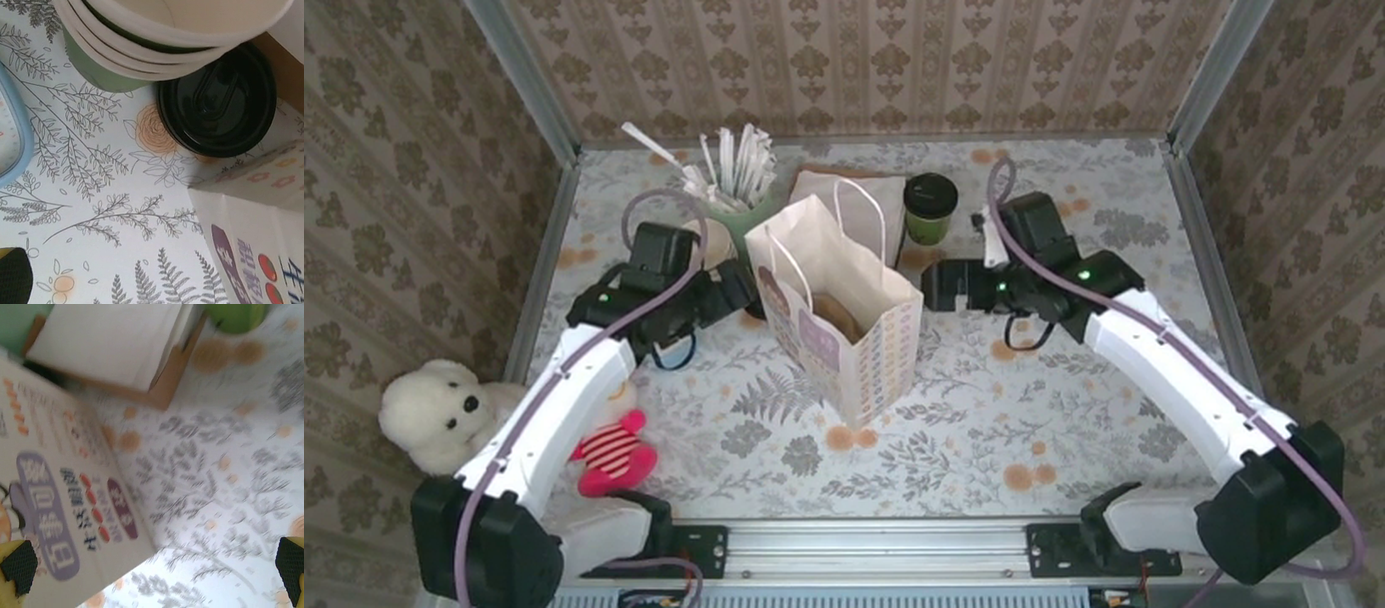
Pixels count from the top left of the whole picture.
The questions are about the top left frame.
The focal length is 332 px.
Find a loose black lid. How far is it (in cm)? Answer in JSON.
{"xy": [217, 109], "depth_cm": 25.5}
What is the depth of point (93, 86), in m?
0.238
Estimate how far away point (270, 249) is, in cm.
18.0
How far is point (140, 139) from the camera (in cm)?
25.0
